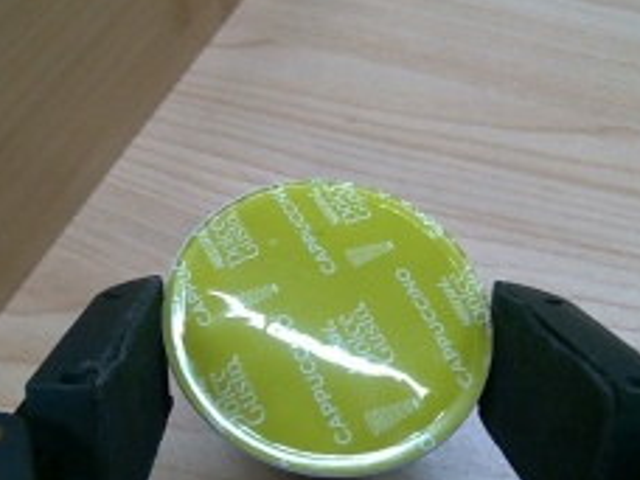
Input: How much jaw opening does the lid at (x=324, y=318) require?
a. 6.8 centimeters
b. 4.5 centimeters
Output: b.
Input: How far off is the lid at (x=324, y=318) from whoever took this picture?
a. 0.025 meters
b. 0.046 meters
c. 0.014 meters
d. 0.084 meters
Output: d.
